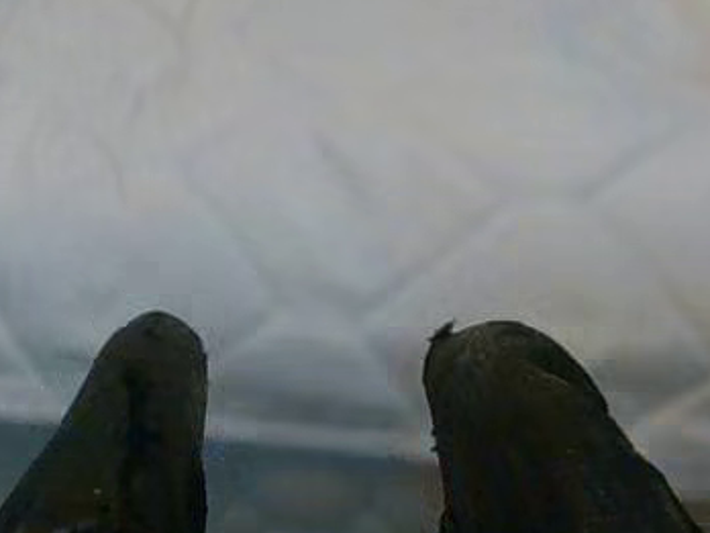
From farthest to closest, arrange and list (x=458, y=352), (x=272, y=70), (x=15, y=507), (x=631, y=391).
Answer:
1. (x=272, y=70)
2. (x=631, y=391)
3. (x=458, y=352)
4. (x=15, y=507)

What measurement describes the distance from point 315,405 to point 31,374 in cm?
13.6

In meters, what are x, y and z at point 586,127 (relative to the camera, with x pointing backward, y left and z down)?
(-0.424, -0.111, -0.067)

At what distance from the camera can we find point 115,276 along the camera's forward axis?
0.386 m

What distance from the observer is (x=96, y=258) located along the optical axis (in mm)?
390

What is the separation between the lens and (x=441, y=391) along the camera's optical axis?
0.317 ft

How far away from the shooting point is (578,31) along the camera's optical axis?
484 millimetres

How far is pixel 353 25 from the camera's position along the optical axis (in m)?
0.503

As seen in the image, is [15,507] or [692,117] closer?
[15,507]

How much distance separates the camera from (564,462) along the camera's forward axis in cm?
7.0

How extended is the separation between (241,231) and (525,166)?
0.139 metres

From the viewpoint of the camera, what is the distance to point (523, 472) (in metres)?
0.072

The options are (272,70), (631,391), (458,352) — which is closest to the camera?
(458,352)

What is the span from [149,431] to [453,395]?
3.5 centimetres

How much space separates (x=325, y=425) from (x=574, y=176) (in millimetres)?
164

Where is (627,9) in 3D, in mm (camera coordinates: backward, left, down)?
(-497, -152, -145)

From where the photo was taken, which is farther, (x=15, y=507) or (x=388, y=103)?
(x=388, y=103)

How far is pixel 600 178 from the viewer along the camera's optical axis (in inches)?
15.84

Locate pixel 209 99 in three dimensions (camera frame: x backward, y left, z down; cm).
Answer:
(-45.1, 8.1, -9.1)

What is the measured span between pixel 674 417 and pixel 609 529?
13.17 inches

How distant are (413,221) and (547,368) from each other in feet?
1.017

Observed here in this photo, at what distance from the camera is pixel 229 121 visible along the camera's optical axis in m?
0.438

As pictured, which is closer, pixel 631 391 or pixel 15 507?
pixel 15 507
